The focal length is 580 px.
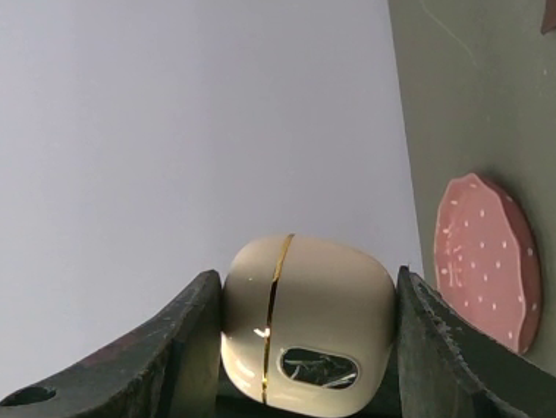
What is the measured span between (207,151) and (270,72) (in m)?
0.150

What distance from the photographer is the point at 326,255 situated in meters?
0.143

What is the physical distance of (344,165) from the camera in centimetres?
83.0

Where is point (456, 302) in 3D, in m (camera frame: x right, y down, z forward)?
(0.200, 0.105, 0.628)

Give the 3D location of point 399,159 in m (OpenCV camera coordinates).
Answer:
(0.180, -0.074, 0.837)

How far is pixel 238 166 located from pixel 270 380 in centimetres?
68.3

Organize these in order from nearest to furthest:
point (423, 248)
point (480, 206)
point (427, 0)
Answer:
1. point (480, 206)
2. point (427, 0)
3. point (423, 248)

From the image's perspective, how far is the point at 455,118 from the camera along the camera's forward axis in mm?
621

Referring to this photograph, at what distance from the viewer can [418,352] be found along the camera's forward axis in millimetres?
109

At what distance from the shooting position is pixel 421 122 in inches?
28.56

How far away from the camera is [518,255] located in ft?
1.531

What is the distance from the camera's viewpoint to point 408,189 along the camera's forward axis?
0.832 metres

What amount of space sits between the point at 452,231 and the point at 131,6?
55.6cm

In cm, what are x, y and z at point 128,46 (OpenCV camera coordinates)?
(-21.1, -23.1, 83.4)

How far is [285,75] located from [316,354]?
2.435 feet

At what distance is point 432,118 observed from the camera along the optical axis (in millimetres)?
691

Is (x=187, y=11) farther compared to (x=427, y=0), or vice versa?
(x=187, y=11)

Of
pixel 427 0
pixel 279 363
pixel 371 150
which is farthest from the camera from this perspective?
pixel 371 150

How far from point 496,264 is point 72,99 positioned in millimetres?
603

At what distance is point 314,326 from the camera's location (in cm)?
13.7

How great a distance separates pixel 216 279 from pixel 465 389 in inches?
2.82

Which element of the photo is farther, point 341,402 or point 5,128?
point 5,128

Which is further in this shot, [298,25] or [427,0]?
[298,25]
